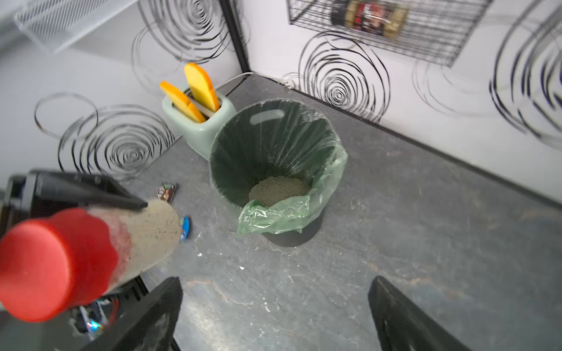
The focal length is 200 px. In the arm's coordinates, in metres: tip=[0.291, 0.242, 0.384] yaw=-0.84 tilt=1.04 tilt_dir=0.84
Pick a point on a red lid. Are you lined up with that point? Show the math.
Red lid: pixel (57, 251)
Spot straight below the gripper: (309, 303)
Error right in the image ≈ -0.139 m
Error up in the image ≈ 0.019 m
Image right, in the arm's axes = (cos(yaw), sin(yaw)) = (cos(-0.84), sin(-0.84)) = (0.667, -0.745)
Image up, in the arm's axes = (-sin(yaw), cos(yaw)) = (0.745, 0.667)
Move = error right * image right + error up * image up = -0.139 * (0.667, -0.745) + 0.019 * (0.745, 0.667) = (-0.079, 0.116) m
New position = tip + move = (0.291, 0.242) + (-0.079, 0.116) = (0.212, 0.358) m
Distance to move = sqrt((-0.079)^2 + 0.116^2) = 0.140 m
Lined up (within 0.02 m)? 0.140 >= 0.02, so no
